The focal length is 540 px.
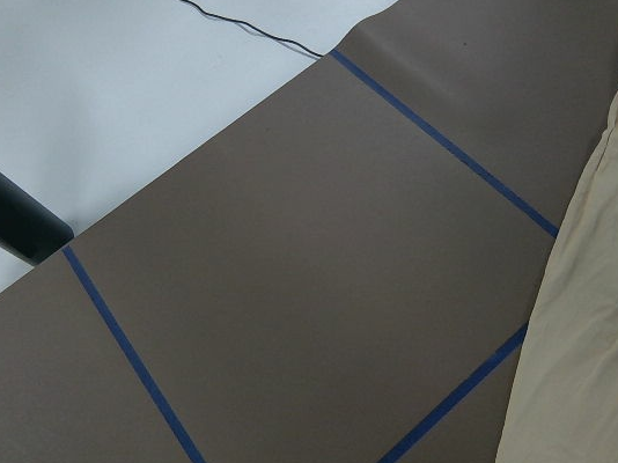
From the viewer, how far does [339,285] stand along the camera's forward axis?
0.547 meters

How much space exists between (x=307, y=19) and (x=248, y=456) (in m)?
0.658

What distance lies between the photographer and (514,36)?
646 mm

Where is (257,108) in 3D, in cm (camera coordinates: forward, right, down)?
(66.4, -6.3, -15.2)

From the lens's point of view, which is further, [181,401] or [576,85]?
[576,85]

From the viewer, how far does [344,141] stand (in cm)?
62.1

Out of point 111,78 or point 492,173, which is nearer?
point 492,173

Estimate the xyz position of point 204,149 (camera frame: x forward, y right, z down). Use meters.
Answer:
(0.649, -0.126, -0.098)

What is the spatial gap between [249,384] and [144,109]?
497 mm

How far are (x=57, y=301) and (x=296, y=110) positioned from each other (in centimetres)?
34.7

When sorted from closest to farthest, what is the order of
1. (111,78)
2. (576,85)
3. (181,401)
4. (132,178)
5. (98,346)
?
(181,401), (98,346), (576,85), (132,178), (111,78)

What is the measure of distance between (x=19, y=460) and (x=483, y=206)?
0.523 metres

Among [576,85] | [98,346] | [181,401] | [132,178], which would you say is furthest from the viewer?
[132,178]

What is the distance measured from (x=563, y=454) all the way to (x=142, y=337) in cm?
40.6

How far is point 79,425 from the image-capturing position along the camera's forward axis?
53.0 centimetres

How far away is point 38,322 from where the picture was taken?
0.586 m

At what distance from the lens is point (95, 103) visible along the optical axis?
85.3 centimetres

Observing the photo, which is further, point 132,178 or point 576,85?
point 132,178

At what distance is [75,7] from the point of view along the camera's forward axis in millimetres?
962

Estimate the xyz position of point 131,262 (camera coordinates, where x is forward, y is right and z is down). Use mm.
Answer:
(598, -196, 34)

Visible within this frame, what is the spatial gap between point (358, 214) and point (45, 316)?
354 mm

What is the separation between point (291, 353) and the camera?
525 mm

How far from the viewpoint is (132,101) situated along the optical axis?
84.1 centimetres
